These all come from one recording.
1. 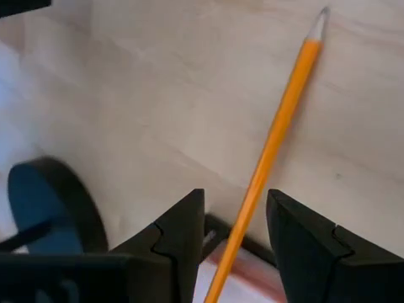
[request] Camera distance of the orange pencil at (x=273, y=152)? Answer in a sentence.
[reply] The camera's distance to the orange pencil at (x=273, y=152) comes out to 13.8 cm.
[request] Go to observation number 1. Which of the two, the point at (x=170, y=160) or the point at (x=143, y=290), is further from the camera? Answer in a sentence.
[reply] Of the point at (x=170, y=160) and the point at (x=143, y=290), the one with the larger depth is the point at (x=170, y=160).
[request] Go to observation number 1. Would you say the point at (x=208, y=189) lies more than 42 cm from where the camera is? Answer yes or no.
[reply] no
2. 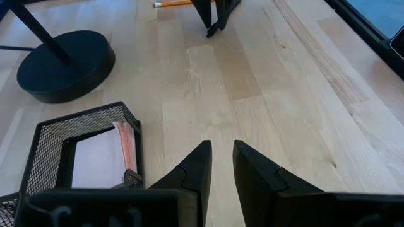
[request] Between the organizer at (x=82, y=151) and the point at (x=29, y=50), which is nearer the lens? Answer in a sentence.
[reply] In the depth comparison of the point at (x=29, y=50) and the organizer at (x=82, y=151), the closer one is the organizer at (x=82, y=151).
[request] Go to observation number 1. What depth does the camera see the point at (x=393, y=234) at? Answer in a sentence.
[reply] Looking through the camera, the point at (x=393, y=234) is about 12.2 cm away.
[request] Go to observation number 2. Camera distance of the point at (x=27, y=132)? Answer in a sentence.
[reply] The camera's distance to the point at (x=27, y=132) comes out to 28.8 cm.
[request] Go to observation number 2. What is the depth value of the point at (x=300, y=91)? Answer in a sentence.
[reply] The camera is separated from the point at (x=300, y=91) by 27.7 cm.
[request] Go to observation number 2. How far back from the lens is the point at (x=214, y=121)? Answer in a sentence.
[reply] The point at (x=214, y=121) has a depth from the camera of 26.6 cm.
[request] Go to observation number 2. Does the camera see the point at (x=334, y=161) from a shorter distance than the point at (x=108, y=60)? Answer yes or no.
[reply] yes
